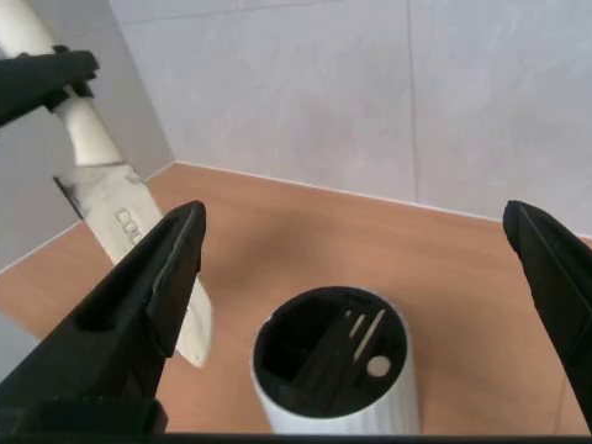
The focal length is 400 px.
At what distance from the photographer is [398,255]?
750mm

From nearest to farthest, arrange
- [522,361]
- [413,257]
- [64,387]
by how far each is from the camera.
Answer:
[64,387], [522,361], [413,257]

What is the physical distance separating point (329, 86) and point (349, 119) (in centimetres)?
7.4

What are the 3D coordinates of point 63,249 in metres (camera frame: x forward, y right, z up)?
(1.044, -0.572, -0.069)

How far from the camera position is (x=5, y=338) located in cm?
100.5

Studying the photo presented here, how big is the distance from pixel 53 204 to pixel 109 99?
29.8 cm

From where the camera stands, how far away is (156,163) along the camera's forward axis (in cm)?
120.7

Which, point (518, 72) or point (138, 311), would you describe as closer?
point (138, 311)

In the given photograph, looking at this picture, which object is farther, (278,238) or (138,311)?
(278,238)

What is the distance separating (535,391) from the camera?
49.0 cm

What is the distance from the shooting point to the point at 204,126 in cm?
112.1

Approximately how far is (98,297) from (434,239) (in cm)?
73.6

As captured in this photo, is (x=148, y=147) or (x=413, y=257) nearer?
(x=413, y=257)

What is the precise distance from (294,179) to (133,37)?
54.8 centimetres

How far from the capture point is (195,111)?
110.9cm

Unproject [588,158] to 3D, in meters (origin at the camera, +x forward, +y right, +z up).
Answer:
(0.582, 0.450, 0.098)

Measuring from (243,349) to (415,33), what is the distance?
58.2 cm

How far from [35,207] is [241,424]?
2.541 ft

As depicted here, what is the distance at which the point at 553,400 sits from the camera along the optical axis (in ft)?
1.563

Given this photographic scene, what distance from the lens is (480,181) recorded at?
71.5 centimetres

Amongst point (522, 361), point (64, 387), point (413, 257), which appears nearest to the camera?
point (64, 387)

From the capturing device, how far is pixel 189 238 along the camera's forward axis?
11.0 cm

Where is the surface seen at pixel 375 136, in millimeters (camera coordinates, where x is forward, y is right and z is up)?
(800, 161, 172)
